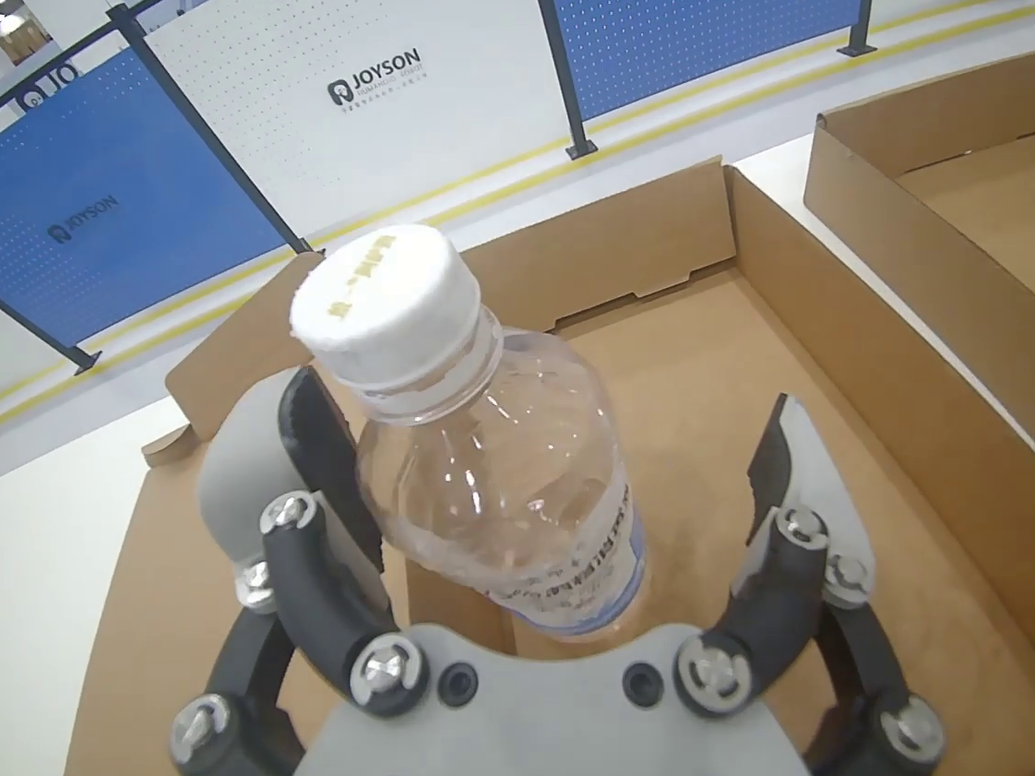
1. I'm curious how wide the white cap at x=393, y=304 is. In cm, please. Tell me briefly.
A gripper closing on the white cap at x=393, y=304 needs an opening of about 2.9 cm.
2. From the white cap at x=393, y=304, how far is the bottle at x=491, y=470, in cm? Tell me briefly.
As the crow flies, the white cap at x=393, y=304 to the bottle at x=491, y=470 is 3.9 cm.
